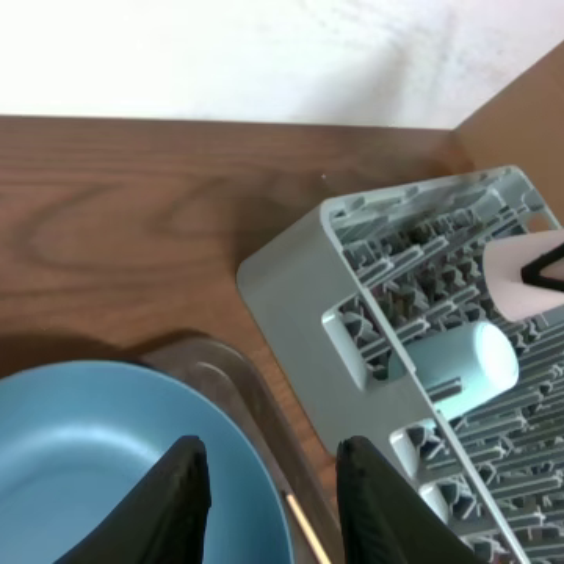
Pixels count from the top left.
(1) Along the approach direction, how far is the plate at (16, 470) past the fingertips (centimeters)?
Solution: 11.3 cm.
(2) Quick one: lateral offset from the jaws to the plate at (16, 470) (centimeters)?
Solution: 12.8 cm left.
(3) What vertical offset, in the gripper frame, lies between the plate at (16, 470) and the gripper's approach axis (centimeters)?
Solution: 12.2 cm down.
